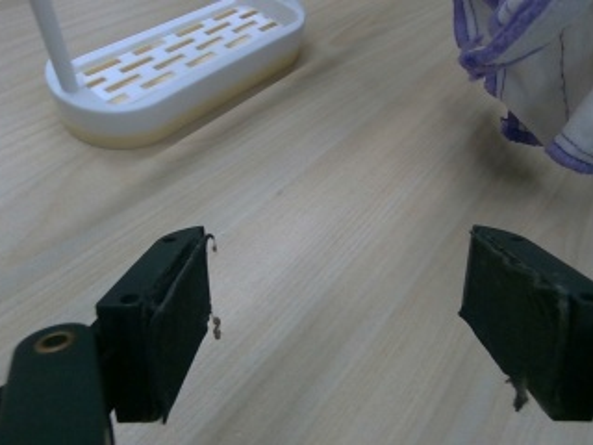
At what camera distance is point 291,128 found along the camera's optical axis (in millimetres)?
238

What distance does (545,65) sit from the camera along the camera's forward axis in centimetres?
18.6

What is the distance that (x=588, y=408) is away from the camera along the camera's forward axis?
0.223 ft

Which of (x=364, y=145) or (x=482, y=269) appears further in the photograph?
(x=364, y=145)

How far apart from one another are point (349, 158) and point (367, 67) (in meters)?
0.096

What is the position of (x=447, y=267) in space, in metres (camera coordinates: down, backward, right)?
(0.023, -0.198, 0.075)

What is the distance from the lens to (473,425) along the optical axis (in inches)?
6.15

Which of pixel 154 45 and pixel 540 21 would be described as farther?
pixel 154 45

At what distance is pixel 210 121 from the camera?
0.754 feet

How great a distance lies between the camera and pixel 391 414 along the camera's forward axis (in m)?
0.154

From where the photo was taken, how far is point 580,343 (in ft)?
0.214

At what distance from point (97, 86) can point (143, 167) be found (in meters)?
0.054

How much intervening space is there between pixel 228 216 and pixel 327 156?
0.070 meters

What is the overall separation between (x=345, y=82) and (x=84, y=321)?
0.694 ft

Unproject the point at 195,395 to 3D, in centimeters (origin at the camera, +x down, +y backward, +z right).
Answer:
(6.3, -14.7, -3.7)

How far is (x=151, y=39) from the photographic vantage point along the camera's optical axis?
0.797 feet

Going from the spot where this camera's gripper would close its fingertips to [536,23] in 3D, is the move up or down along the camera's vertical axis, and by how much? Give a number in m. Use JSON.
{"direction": "up", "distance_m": 0.085}

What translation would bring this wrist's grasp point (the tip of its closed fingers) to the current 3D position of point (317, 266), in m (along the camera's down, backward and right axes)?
(0.013, -0.074, -0.002)

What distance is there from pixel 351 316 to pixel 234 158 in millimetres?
103

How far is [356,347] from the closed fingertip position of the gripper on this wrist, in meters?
0.071

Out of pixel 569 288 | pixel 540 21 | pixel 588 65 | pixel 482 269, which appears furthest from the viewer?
pixel 588 65

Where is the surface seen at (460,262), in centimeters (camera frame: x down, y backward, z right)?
(2.0, -20.1, 8.3)

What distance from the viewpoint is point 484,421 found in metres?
0.158

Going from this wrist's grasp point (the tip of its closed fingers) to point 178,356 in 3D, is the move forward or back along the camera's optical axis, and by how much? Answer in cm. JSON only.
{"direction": "back", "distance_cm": 3.5}

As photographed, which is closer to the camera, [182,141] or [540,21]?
[540,21]

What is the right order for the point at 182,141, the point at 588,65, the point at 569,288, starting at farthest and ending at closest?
the point at 182,141
the point at 588,65
the point at 569,288

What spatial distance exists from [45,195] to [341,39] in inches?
8.99
